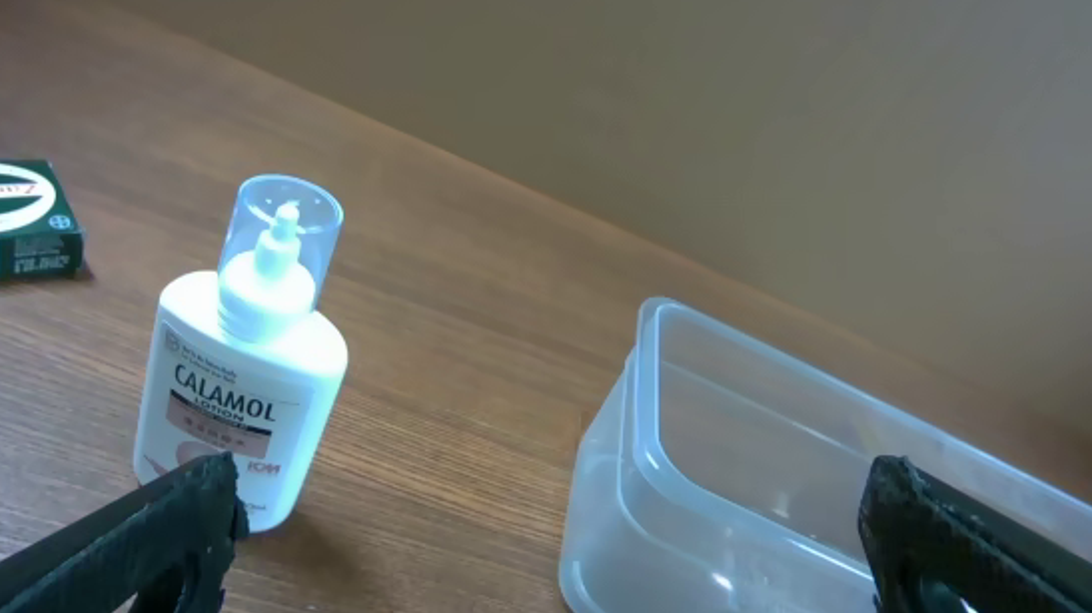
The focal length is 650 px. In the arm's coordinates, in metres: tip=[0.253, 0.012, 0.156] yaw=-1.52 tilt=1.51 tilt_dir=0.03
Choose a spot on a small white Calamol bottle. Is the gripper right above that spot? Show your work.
Small white Calamol bottle: pixel (248, 354)
Where the gripper would land: below the image
Error right in the image ≈ -0.064 m
Error up in the image ≈ 0.087 m
Image right, in the arm's axes = (cos(yaw), sin(yaw)) = (cos(-1.52), sin(-1.52)) = (0.051, -0.999)
Image up, in the arm's axes = (-sin(yaw), cos(yaw)) = (0.999, 0.051)
Move = error right × image right + error up × image up = -0.064 × (0.051, -0.999) + 0.087 × (0.999, 0.051) = (0.084, 0.068) m
Target = tip + move = (0.253, 0.012) + (0.084, 0.068) = (0.337, 0.080) m
Distance to move = √(0.084² + 0.068²) = 0.108 m
Lined up (within 0.02 m)? 0.108 ≥ 0.02, so no
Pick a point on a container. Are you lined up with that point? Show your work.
Container: pixel (733, 444)
Where the gripper would land: below the image
Error right in the image ≈ 0.174 m
Error up in the image ≈ 0.200 m
Image right, in the arm's axes = (cos(yaw), sin(yaw)) = (cos(-1.52), sin(-1.52)) = (0.051, -0.999)
Image up, in the arm's axes = (-sin(yaw), cos(yaw)) = (0.999, 0.051)
Move = error right × image right + error up × image up = 0.174 × (0.051, -0.999) + 0.200 × (0.999, 0.051) = (0.209, -0.164) m
Target = tip + move = (0.253, 0.012) + (0.209, -0.164) = (0.462, -0.152) m
Distance to move = √(0.209² + (-0.164)²) = 0.266 m
Lined up (within 0.02 m)? 0.266 ≥ 0.02, so no
